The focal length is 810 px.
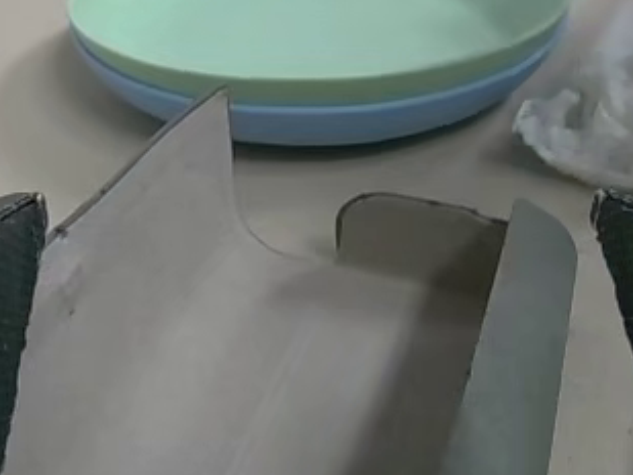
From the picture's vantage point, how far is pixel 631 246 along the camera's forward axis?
98 millimetres

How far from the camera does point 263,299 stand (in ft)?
0.70

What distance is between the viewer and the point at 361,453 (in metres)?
0.18

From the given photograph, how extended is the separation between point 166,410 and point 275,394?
2.5 cm

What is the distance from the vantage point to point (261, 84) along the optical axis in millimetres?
236

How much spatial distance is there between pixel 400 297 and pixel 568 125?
3.40 inches

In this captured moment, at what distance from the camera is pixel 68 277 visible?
0.507ft

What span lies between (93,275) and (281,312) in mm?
62

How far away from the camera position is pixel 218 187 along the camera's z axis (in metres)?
0.21

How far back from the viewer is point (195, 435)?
18.3cm

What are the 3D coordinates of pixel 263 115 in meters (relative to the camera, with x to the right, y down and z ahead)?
(-0.016, -0.037, 0.244)

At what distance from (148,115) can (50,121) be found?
0.04 metres

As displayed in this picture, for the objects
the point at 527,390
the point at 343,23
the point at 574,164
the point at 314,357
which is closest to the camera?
the point at 527,390

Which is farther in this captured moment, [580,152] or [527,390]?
[580,152]

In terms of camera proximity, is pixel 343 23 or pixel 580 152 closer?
pixel 580 152

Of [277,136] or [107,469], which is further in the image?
[277,136]

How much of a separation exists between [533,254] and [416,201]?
0.04 meters

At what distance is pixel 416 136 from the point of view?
275 millimetres

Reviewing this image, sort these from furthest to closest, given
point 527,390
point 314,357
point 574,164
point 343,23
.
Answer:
1. point 343,23
2. point 574,164
3. point 314,357
4. point 527,390

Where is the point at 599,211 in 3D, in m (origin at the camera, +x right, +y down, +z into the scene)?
(0.037, -0.004, 0.108)

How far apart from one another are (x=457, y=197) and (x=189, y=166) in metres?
0.09

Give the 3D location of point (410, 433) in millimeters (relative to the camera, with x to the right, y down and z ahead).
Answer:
(20, 42, 182)

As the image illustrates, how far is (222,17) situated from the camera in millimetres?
343
